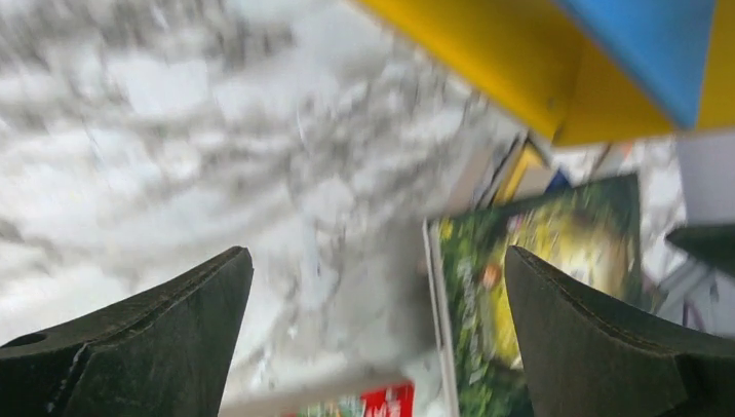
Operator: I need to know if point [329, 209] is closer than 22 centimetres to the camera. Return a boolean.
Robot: False
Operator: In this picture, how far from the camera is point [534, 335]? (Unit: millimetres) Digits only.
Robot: 117
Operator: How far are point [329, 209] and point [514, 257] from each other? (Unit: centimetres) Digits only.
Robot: 21.6
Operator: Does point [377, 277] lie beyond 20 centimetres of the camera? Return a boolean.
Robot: True
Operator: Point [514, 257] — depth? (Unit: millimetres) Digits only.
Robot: 136
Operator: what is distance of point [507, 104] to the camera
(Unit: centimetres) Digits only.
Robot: 42.0
